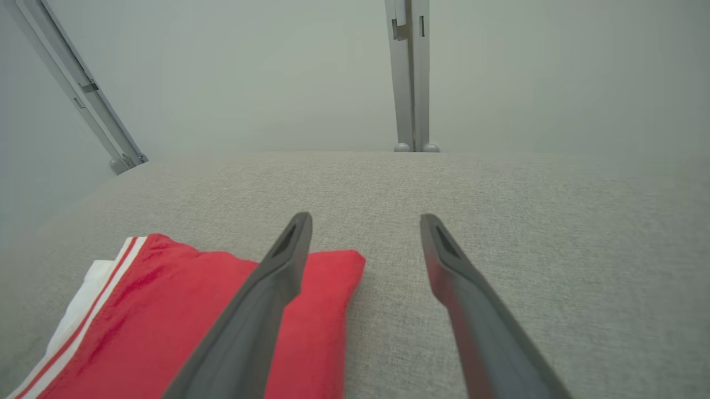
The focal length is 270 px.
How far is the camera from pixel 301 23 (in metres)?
0.583

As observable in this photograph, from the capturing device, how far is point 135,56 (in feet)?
2.489

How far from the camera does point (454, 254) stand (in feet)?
0.288

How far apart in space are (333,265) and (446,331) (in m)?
0.081

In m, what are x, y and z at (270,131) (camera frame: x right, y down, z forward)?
(-0.234, -0.186, 0.776)

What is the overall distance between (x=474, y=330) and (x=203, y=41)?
0.848 metres

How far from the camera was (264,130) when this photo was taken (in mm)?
784

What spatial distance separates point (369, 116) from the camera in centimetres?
66.1

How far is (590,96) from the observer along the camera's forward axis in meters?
0.489

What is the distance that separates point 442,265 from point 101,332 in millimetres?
235

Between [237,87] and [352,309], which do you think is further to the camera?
[237,87]

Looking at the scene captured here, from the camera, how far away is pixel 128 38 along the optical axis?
72.8 centimetres

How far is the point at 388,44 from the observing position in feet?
1.828

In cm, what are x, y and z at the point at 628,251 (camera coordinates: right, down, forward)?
(19.7, 3.9, 18.9)

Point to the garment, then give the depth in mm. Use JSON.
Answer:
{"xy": [166, 315], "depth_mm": 187}

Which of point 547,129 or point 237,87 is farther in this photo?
point 237,87

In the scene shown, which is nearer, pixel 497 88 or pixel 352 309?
pixel 352 309

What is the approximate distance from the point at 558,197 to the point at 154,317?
34.2 centimetres
